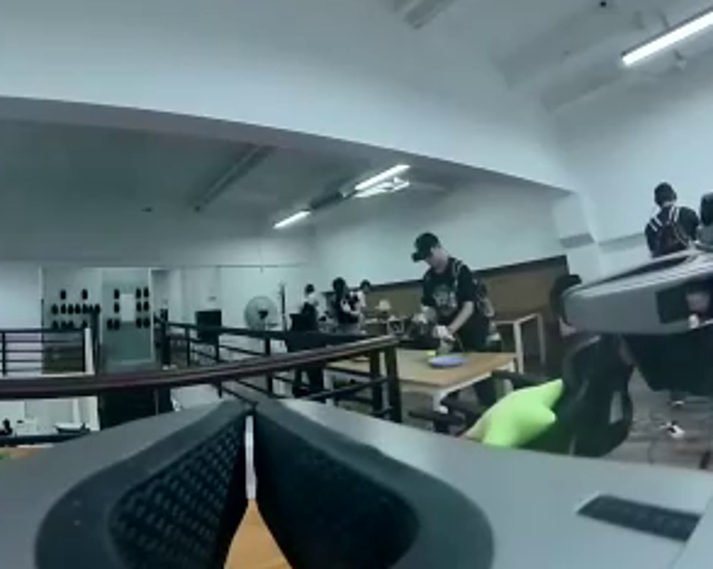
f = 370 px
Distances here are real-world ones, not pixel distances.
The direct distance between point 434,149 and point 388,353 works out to 4.8 feet.
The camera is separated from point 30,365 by 15.3 feet.
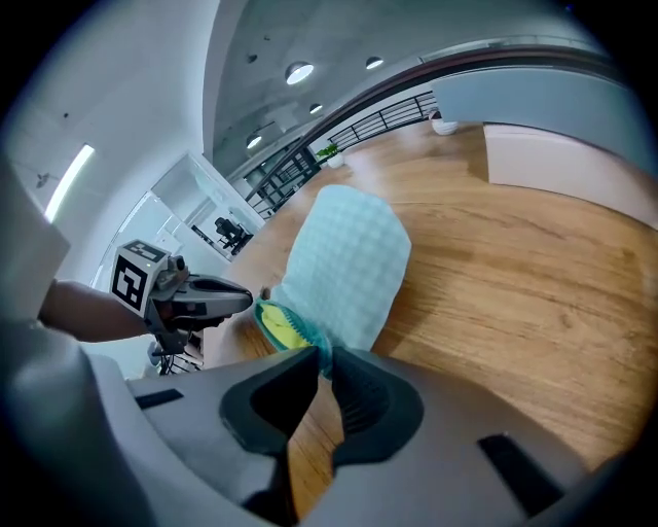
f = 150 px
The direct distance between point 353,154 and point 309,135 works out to 2.1 feet.
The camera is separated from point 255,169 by 15.4 feet.
